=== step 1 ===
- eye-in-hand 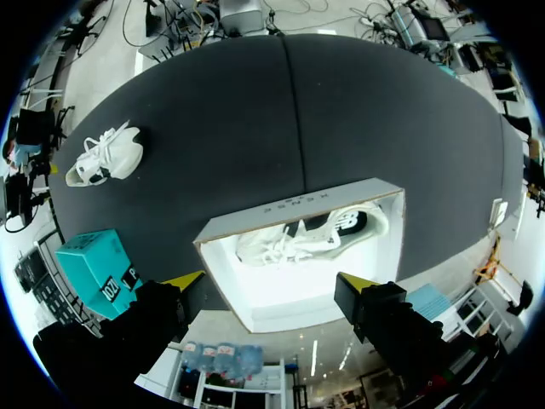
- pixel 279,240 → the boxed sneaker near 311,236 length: 51 mm
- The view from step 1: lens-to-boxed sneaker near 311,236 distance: 279 mm
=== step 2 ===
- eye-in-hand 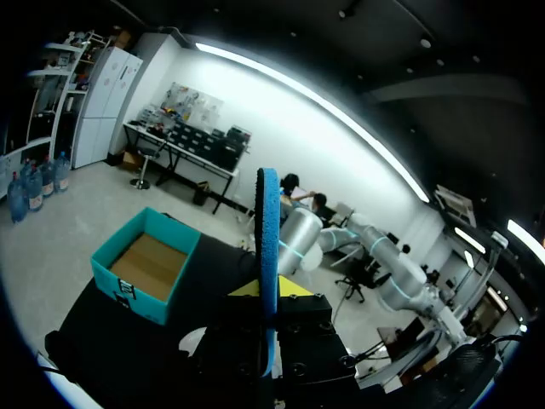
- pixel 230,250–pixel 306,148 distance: 2600 mm
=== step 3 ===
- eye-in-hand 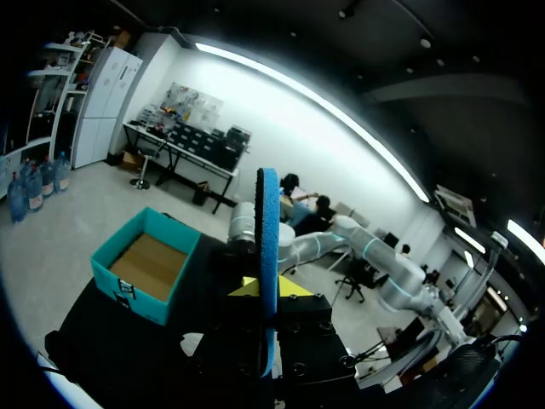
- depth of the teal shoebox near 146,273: 540 mm
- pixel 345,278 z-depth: 3014 mm
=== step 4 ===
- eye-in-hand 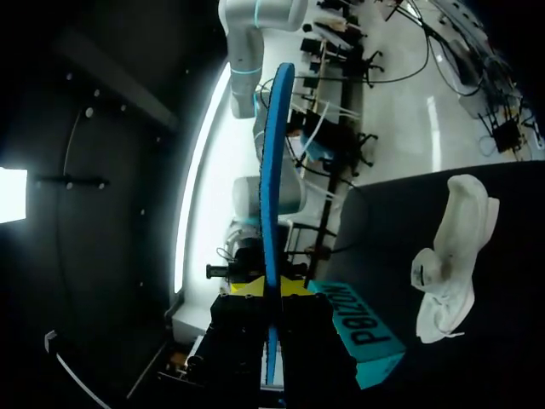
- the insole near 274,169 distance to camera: 78 mm
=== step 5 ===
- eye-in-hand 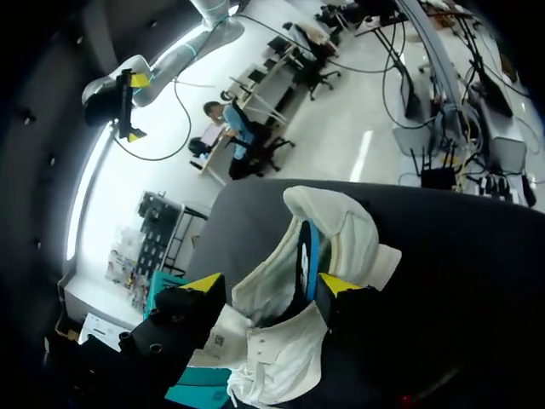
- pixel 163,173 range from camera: 2480 mm
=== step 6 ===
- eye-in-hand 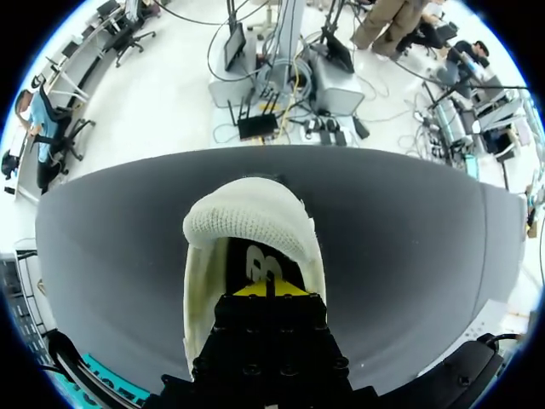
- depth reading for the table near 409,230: 170 mm
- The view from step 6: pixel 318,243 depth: 165 mm
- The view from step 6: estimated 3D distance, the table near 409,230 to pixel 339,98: 826 mm
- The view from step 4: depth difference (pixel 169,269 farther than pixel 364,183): 993 mm
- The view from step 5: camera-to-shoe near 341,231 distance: 115 mm
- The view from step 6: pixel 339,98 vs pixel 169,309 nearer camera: pixel 169,309
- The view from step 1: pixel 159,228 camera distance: 388 mm
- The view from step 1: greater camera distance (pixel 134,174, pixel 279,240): pixel 134,174
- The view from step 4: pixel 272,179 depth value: 79 mm
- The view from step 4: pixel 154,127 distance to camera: 2245 mm
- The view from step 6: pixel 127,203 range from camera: 163 mm
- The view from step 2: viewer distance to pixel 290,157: 3114 mm
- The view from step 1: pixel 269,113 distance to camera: 307 mm
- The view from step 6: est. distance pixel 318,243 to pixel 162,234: 159 mm
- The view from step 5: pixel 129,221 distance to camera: 2279 mm
